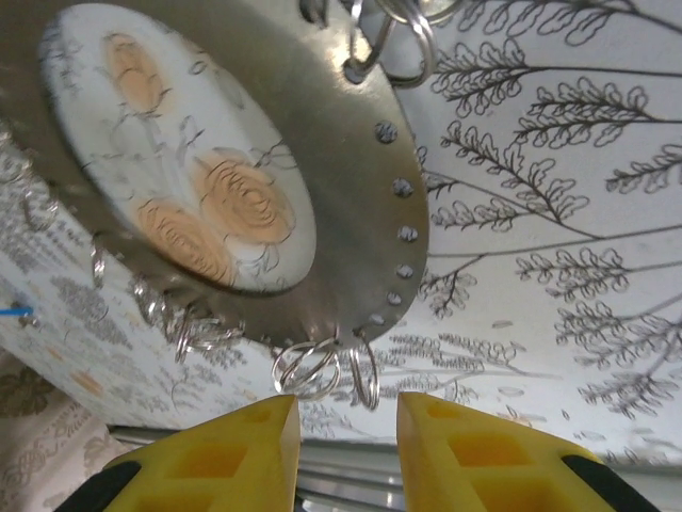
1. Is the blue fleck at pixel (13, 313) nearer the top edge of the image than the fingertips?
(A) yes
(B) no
(A)
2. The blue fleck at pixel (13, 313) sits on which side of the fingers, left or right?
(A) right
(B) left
(B)
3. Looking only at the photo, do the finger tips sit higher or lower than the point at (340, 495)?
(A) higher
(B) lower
(A)
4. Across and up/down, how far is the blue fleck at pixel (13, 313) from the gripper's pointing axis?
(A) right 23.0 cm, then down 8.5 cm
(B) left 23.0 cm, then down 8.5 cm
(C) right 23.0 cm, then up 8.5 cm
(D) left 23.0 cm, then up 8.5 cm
(B)
